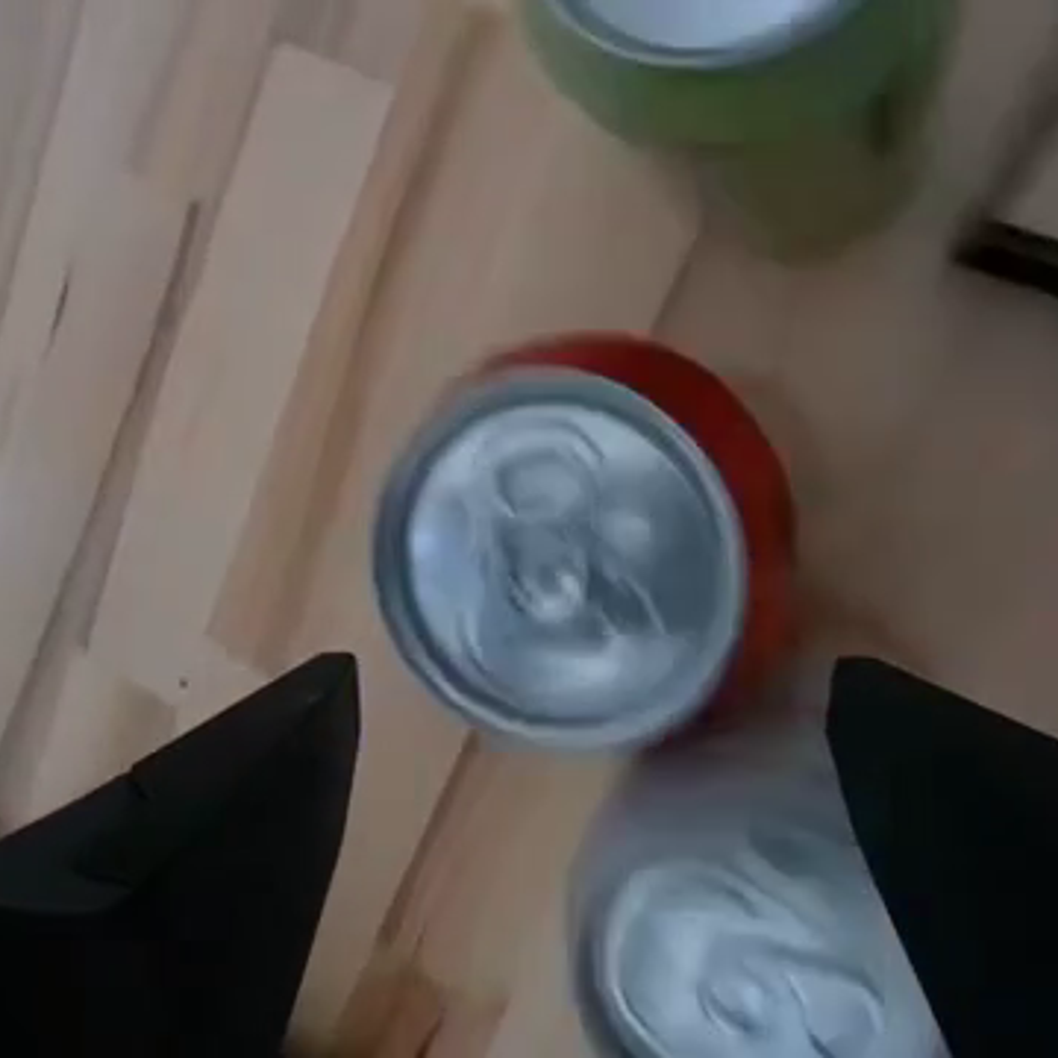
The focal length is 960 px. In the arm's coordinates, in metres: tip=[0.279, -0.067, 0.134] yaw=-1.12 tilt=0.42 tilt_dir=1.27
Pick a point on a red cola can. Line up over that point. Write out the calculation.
Red cola can: pixel (583, 545)
Where the gripper would land: (651, 654)
Gap right in the image ~ -0.009 m
Gap up in the image ~ 0.016 m
Image right, in the arm's axes = (cos(yaw), sin(yaw)) = (cos(-1.12), sin(-1.12)) = (0.436, -0.900)
Image up, in the arm's axes = (-sin(yaw), cos(yaw)) = (0.900, 0.436)
Move = gap right * image right + gap up * image up = -0.009 * (0.436, -0.900) + 0.016 * (0.900, 0.436) = (0.010, 0.015) m
Goal = tip + move = (0.279, -0.067) + (0.010, 0.015) = (0.289, -0.052) m
Distance to move = sqrt(0.010**2 + 0.015**2) = 0.018 m
Lined up before moving (within 0.02 m)? 0.018 < 0.02, so yes
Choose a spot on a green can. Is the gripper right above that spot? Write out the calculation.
Green can: pixel (745, 74)
Where the gripper would land: (651, 654)
Gap right in the image ~ 0.013 m
Gap up in the image ~ 0.078 m
Image right, in the arm's axes = (cos(yaw), sin(yaw)) = (cos(-1.12), sin(-1.12)) = (0.436, -0.900)
Image up, in the arm's axes = (-sin(yaw), cos(yaw)) = (0.900, 0.436)
Move = gap right * image right + gap up * image up = 0.013 * (0.436, -0.900) + 0.078 * (0.900, 0.436) = (0.076, 0.022) m
Goal = tip + move = (0.279, -0.067) + (0.076, 0.022) = (0.355, -0.045) m
Distance to move = sqrt(0.076**2 + 0.022**2) = 0.079 m
Lined up (within 0.02 m)? 0.079 >= 0.02, so no
